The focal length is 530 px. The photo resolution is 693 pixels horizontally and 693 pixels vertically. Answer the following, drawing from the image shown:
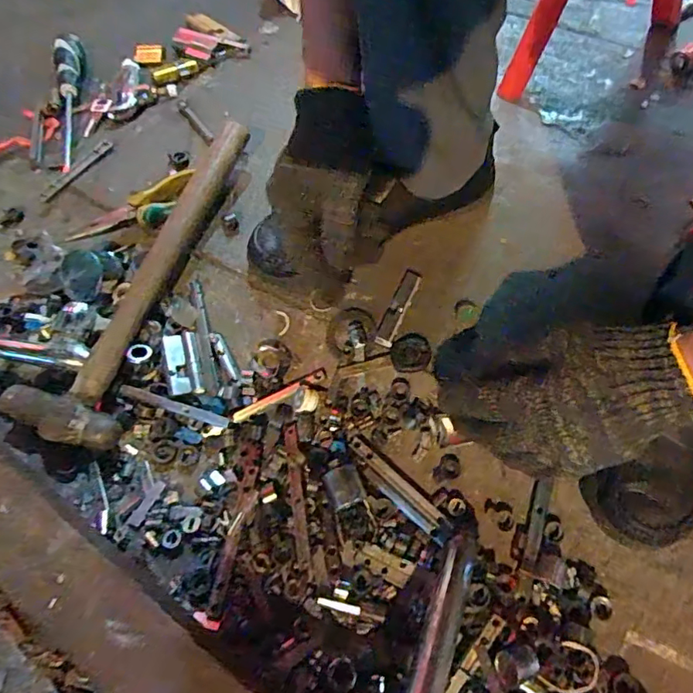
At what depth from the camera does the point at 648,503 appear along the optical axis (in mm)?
341

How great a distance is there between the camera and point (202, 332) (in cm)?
47.9

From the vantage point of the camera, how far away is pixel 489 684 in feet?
1.14

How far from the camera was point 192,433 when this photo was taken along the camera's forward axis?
0.45 meters

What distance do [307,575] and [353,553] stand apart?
36 millimetres

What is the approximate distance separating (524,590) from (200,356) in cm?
31.5

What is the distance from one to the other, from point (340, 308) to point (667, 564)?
320mm

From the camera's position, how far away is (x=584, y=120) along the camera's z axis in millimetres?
586

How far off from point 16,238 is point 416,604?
0.51 metres

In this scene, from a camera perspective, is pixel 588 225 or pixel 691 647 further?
pixel 588 225

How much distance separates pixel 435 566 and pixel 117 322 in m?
0.32

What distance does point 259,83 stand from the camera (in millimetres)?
701

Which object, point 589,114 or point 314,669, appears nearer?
point 314,669

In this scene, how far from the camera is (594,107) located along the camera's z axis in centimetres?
60.0

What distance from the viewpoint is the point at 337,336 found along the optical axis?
0.46 metres

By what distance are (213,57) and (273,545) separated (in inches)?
23.22

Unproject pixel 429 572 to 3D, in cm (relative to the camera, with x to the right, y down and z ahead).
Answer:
(6.2, 16.2, 38.8)

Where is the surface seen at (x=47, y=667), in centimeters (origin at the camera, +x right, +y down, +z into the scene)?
(-19.1, 20.7, 37.9)

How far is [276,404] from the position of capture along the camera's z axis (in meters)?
0.45

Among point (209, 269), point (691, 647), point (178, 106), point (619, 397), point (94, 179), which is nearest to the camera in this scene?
point (619, 397)

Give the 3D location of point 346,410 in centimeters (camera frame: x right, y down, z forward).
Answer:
(0.2, 5.2, 44.3)

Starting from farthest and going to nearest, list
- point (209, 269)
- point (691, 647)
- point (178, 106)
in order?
point (178, 106) → point (209, 269) → point (691, 647)

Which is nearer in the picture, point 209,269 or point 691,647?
point 691,647
